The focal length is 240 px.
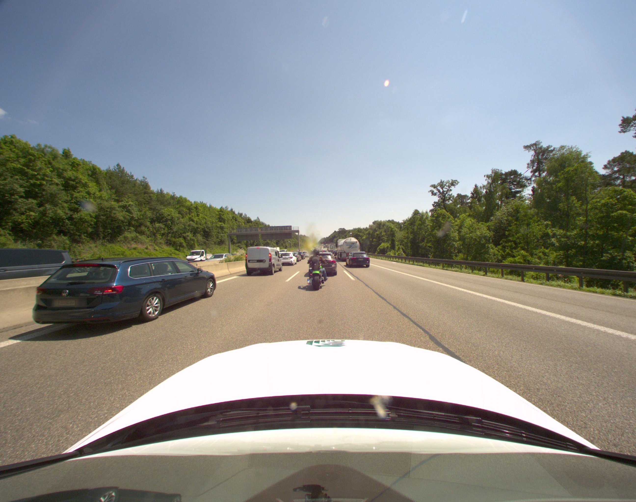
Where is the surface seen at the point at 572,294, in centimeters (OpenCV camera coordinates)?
(820, 145, 782)

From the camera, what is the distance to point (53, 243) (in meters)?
32.5

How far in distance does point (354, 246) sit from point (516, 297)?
1013 inches

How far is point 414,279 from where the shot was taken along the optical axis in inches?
481

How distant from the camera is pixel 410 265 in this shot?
2411cm

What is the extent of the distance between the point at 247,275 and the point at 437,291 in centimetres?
1156

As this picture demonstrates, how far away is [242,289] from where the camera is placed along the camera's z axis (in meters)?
9.59

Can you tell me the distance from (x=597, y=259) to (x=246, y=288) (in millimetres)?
27007

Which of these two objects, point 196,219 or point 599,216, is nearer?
point 599,216

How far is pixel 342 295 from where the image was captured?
8055 mm

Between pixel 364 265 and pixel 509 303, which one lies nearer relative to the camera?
pixel 509 303

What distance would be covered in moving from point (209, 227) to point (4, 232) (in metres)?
46.1

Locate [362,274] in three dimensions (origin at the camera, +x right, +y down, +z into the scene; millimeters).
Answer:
(2606, 1581, 15467)

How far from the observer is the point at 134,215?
44421 millimetres

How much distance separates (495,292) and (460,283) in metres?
2.28

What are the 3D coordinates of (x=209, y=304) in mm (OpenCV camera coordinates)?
(-3305, 1598, 6967)

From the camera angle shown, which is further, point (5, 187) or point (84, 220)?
point (84, 220)

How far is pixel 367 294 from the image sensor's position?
27.3 ft

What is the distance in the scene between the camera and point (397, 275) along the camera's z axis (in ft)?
47.3

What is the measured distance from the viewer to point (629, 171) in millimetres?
32415

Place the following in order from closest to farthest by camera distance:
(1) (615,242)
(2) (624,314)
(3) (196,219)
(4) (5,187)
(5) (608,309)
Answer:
(2) (624,314) → (5) (608,309) → (1) (615,242) → (4) (5,187) → (3) (196,219)

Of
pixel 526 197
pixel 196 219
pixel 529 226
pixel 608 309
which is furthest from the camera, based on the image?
pixel 196 219

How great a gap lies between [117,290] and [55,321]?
3.30 feet
